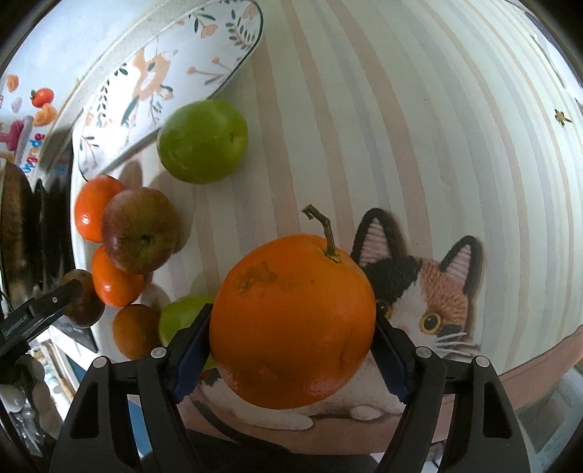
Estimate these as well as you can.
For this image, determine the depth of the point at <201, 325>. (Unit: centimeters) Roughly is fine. 9 cm
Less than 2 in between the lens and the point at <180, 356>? no
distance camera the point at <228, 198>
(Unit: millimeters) 155 mm
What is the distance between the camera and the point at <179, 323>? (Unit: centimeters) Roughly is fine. 13 cm
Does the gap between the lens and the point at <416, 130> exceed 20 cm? no
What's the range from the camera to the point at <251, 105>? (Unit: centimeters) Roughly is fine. 14 cm
